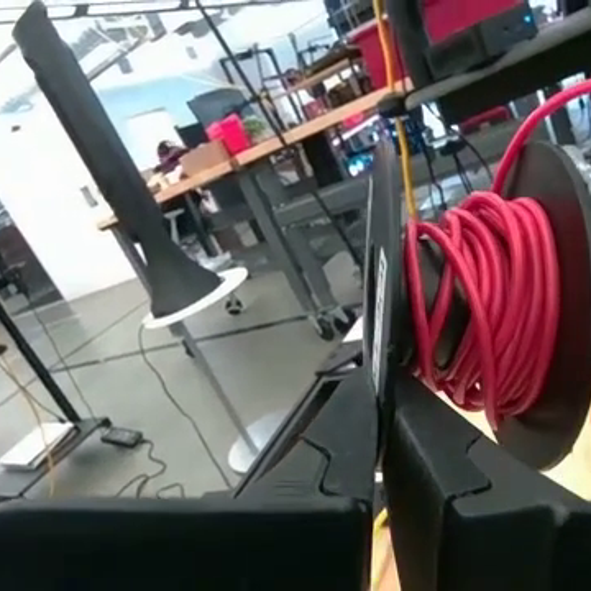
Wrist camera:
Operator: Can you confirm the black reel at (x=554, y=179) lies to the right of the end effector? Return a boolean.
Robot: True
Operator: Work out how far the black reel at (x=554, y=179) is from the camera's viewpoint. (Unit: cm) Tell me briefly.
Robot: Looks like 12 centimeters.
